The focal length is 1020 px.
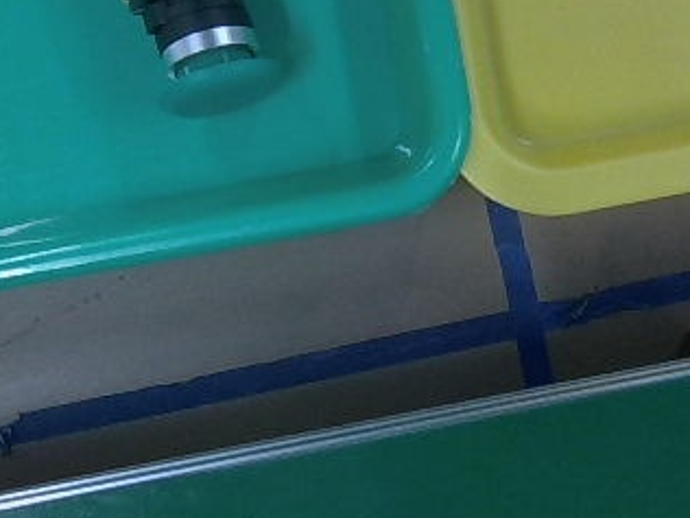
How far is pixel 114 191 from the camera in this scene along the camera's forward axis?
0.337m

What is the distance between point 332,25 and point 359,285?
8.4 centimetres

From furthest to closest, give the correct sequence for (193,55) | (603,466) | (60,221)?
(60,221) > (193,55) > (603,466)

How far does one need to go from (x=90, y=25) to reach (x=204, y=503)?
0.160m

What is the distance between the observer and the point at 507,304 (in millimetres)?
342

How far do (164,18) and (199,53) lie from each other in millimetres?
15

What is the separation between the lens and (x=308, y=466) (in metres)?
0.275

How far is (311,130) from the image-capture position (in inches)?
13.17

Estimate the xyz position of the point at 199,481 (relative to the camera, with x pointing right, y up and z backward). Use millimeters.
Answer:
(-40, -61, -275)

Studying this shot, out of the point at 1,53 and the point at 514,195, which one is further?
the point at 1,53

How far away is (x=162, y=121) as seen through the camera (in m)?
0.337

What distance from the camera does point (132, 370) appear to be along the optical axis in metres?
0.343

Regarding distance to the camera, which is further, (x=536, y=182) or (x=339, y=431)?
(x=536, y=182)

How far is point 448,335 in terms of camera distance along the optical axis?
0.342m

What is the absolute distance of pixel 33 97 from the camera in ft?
1.110

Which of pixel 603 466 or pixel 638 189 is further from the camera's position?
pixel 638 189

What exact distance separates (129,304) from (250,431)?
58 millimetres

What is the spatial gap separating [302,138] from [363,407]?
92 mm

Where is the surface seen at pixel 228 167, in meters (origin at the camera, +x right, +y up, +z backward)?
(-0.038, 0.029, -0.336)

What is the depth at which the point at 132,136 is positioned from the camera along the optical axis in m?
0.337

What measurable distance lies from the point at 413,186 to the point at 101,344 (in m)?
0.119

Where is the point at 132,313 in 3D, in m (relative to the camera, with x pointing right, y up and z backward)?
(-0.071, -0.018, -0.343)

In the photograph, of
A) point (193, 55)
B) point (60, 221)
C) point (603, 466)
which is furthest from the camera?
point (60, 221)
